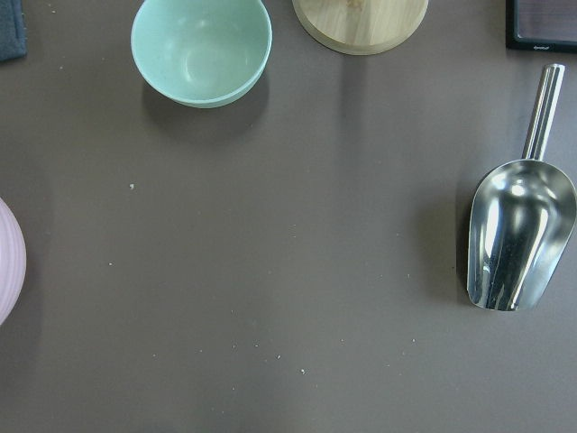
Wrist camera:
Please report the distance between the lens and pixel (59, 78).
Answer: 45.3 centimetres
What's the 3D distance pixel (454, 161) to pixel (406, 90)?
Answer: 9.2 centimetres
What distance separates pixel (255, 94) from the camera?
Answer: 44.9 centimetres
